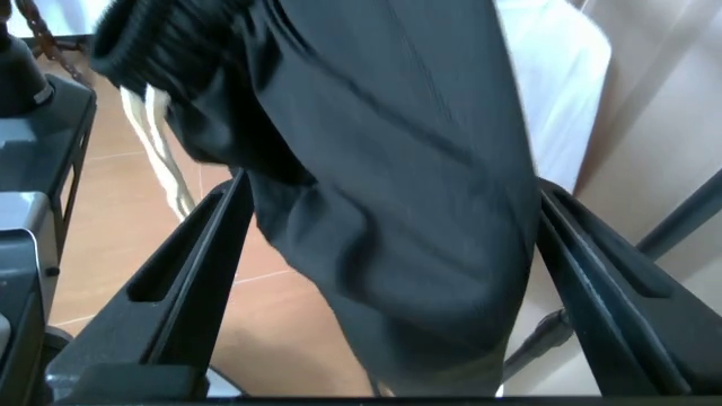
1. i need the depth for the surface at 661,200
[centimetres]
57.5 centimetres.
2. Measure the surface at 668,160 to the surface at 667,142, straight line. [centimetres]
3.0 centimetres.
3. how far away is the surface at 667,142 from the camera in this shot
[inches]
20.8 inches.
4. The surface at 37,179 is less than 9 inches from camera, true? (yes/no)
No.
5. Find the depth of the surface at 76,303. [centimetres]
115.7 centimetres.
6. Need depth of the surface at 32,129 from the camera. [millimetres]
431 millimetres.
